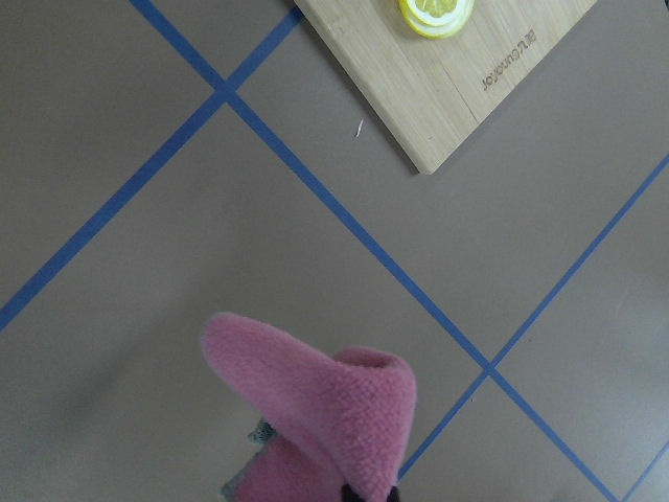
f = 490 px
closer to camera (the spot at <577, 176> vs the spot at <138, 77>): the spot at <138, 77>
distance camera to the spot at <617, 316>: 59.4 centimetres
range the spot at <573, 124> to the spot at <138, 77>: 40.6 centimetres
